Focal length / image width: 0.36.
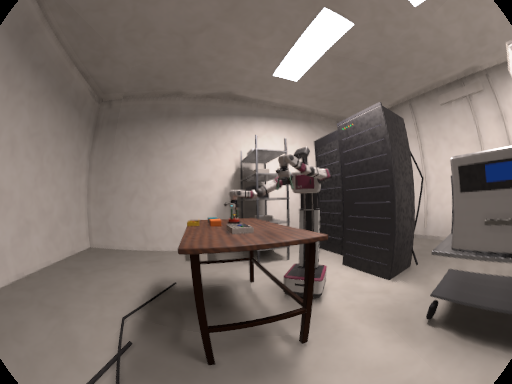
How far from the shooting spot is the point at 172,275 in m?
2.074

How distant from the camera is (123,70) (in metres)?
2.178

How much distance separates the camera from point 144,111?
3223mm

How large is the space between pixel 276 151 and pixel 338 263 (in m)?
1.999

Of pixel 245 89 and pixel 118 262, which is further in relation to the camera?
pixel 245 89

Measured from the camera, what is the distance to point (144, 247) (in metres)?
3.105

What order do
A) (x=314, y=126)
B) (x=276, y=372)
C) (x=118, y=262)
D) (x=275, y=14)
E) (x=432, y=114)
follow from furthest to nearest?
1. (x=314, y=126)
2. (x=432, y=114)
3. (x=118, y=262)
4. (x=275, y=14)
5. (x=276, y=372)

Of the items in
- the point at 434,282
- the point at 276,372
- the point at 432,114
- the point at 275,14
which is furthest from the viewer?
the point at 432,114

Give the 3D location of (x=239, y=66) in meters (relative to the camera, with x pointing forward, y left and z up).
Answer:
(2.692, 0.288, 2.192)

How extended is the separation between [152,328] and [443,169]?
5.144m

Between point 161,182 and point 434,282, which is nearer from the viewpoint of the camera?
point 434,282

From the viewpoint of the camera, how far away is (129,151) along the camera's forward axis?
10.187 ft

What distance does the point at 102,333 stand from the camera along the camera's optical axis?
70.1 centimetres

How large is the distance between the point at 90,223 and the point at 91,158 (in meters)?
1.383

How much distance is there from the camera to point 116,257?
7.945 feet

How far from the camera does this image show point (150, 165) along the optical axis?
324.8 centimetres

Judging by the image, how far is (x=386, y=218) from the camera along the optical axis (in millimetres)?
1691

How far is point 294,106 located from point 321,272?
3909 millimetres

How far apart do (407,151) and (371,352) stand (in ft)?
7.426

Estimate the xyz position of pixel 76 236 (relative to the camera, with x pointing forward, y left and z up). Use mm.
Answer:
(2218, 3388, -840)

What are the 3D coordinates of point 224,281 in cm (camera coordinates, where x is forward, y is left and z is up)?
(201.6, 37.9, -107.8)

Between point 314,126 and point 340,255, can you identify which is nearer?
point 340,255

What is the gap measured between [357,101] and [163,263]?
17.255 feet
